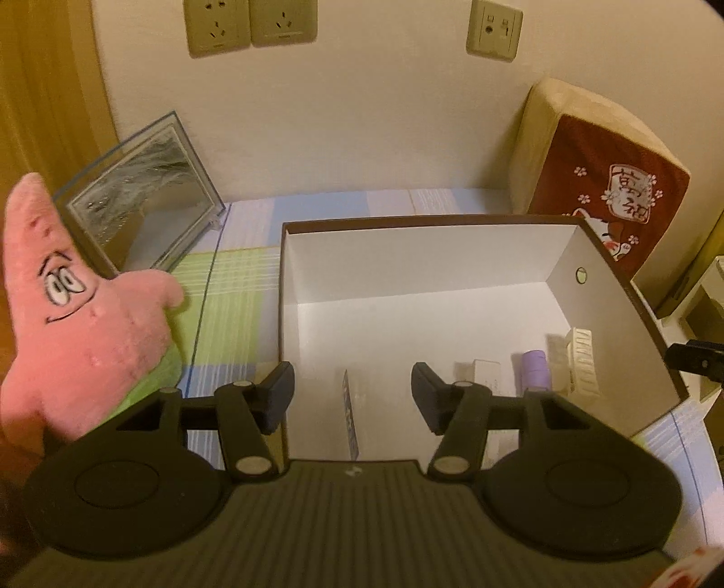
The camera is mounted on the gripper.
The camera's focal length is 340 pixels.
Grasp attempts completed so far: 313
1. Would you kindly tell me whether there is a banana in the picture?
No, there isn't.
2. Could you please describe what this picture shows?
A black two-jawed gripper is over an open white box holding a few small items, with a pink star-shaped plush, a framed panel and a red and cream cushion-like object around it on a checked cloth.
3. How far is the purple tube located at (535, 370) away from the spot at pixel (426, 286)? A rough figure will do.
Close to 16cm.
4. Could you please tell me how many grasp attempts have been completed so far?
313 grasp attempts
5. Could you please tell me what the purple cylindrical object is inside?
The purple cylindrical object is inside the large open white box.
